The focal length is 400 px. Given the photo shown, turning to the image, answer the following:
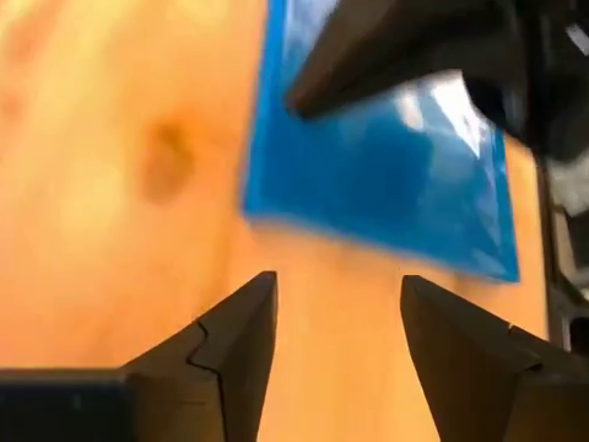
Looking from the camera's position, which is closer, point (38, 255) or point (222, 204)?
point (38, 255)

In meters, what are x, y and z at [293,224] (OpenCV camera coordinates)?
(0.000, 0.001, 0.167)

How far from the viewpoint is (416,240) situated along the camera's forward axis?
0.663 ft

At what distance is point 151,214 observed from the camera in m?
0.139

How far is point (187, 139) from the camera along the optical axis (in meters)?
0.154

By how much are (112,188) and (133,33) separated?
6.5 cm

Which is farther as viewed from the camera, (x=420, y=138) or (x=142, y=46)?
(x=420, y=138)

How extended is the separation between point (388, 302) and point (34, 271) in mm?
137

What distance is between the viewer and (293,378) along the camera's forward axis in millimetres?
148

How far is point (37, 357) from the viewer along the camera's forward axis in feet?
0.365

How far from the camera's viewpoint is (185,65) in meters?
0.163

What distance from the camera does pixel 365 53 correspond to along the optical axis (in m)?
0.129

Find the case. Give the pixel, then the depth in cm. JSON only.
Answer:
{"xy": [358, 178], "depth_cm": 19.2}

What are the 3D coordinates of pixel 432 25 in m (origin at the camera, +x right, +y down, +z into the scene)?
(0.045, -0.063, 0.126)

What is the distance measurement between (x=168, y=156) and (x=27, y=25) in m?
0.061

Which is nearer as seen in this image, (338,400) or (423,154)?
(338,400)

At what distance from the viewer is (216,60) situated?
17.2 centimetres
